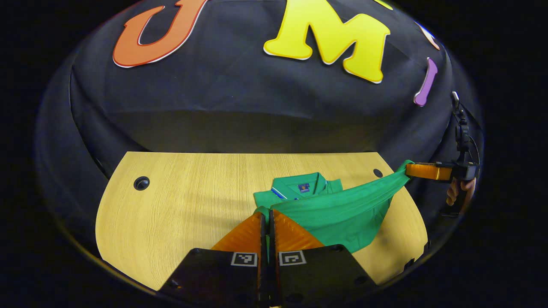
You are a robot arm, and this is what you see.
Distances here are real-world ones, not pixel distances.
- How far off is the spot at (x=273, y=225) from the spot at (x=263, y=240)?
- 3 centimeters
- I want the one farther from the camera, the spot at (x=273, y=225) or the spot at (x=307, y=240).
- the spot at (x=273, y=225)
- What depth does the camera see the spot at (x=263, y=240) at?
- 8 centimeters
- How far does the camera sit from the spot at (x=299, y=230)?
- 10 centimeters
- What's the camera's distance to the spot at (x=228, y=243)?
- 8 centimeters
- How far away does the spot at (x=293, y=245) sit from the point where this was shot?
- 8 centimeters
